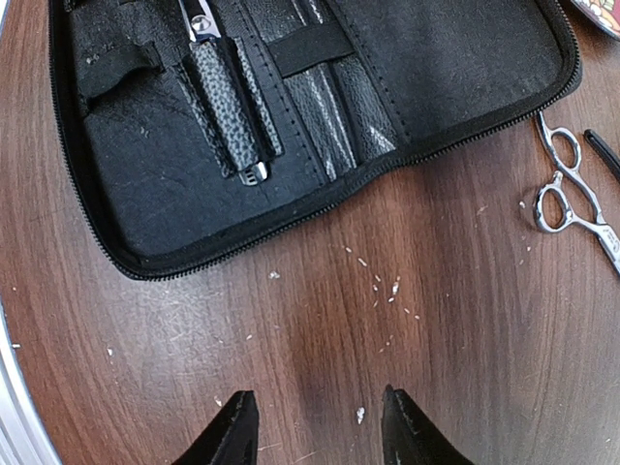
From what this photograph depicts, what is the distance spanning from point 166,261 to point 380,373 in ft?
0.329

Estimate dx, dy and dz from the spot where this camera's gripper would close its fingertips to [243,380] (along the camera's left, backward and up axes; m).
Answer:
(0.032, -0.037, -0.010)

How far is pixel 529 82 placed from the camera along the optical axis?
99 mm

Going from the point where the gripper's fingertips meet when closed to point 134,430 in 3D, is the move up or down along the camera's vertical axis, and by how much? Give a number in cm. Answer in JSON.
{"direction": "down", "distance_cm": 4.5}

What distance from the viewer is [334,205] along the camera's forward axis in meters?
0.117

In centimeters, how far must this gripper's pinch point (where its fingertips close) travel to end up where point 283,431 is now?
5.7

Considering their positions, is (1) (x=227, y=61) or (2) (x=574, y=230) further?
(2) (x=574, y=230)

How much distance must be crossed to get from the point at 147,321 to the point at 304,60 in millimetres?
126

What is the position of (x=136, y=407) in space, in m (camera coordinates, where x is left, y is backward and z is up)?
(0.086, -0.126, -0.085)

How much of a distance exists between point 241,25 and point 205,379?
0.151m

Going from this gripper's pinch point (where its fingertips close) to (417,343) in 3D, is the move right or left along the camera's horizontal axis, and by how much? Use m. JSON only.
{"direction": "right", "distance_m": 0.043}

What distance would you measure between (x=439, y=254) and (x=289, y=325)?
70 millimetres

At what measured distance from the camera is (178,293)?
126 millimetres

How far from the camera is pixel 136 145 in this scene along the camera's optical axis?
0.114 metres

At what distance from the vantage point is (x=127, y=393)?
0.412 ft

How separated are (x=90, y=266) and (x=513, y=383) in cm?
21.6

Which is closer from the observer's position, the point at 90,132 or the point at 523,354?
the point at 90,132

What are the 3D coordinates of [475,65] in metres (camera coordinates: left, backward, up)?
(-0.062, -0.105, 0.064)

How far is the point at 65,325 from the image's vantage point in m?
0.122

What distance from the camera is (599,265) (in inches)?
5.56

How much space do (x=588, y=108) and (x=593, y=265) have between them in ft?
0.304

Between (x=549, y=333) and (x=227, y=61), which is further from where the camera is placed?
(x=549, y=333)

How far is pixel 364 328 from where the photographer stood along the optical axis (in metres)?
0.132

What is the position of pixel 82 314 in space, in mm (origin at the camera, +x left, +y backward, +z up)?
(108, -123, -39)

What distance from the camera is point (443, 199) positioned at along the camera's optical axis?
132 millimetres
